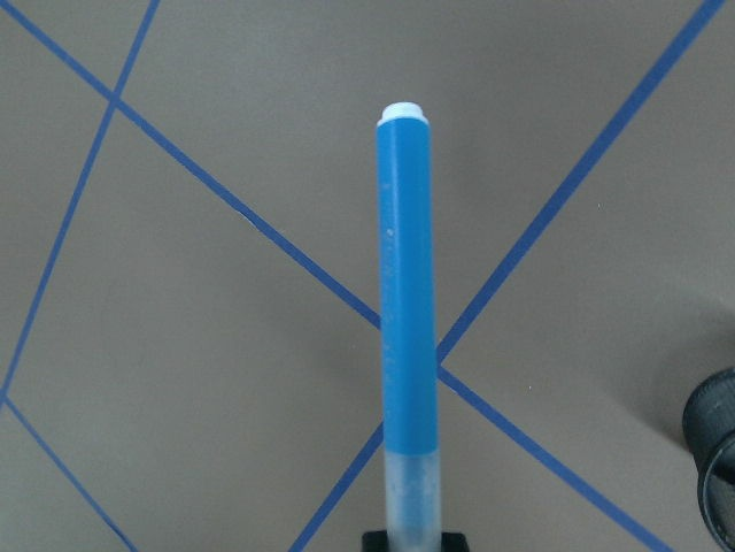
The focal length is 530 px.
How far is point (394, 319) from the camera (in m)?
0.17
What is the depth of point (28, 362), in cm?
69.1
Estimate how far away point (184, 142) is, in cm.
50.4
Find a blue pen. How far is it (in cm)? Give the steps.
Location: (404, 132)
Edge pixels: (381, 328), (433, 326)
Size in pixels = √((433 − 381)² + (328 − 326)²) = 52 px
True size ≈ 1.7 cm
Depth = focal length × true size / size in pixels = 530 × 1.7 / 52 = 17.3 cm
